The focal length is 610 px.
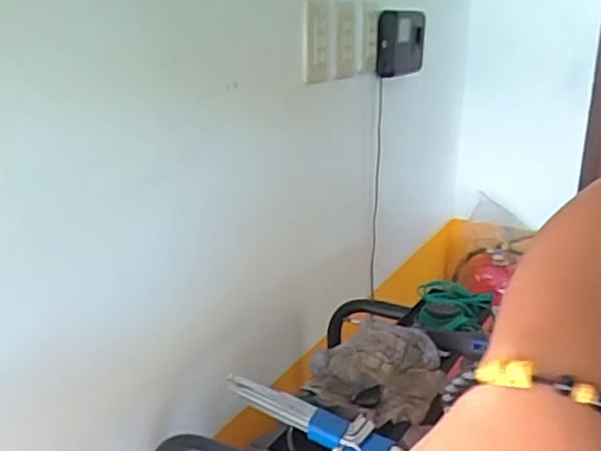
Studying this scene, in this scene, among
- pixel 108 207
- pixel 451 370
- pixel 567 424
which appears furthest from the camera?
pixel 108 207

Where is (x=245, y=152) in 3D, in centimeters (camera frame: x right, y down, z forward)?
(-9.1, -12.1, 102.6)

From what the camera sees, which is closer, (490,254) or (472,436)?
(472,436)

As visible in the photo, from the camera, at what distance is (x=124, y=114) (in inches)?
35.25

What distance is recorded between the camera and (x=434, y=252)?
1551 millimetres

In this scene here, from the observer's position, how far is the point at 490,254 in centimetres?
155.0

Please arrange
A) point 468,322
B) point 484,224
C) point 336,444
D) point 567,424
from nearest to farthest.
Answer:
point 567,424 → point 336,444 → point 468,322 → point 484,224

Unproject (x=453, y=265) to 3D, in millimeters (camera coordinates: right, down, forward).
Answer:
(401, 104, 1593)

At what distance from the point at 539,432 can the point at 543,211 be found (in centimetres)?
191.1

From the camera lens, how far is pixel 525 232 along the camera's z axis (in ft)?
4.943

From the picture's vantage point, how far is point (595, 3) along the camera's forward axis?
1.352 m

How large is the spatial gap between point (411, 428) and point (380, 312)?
1.014 feet

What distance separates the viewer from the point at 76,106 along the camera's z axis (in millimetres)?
941

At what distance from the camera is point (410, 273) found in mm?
1564

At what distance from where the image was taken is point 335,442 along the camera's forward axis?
1.806ft

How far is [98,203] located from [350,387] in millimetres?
638

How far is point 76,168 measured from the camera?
1.021 meters

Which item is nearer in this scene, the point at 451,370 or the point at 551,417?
the point at 551,417

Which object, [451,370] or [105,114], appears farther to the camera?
[105,114]

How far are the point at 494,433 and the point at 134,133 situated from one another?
2.696 ft

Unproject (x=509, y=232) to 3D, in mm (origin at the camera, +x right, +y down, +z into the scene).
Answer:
(528, 19, 1531)

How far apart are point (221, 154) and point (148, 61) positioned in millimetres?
275

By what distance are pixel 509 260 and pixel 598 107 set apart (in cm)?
54.4
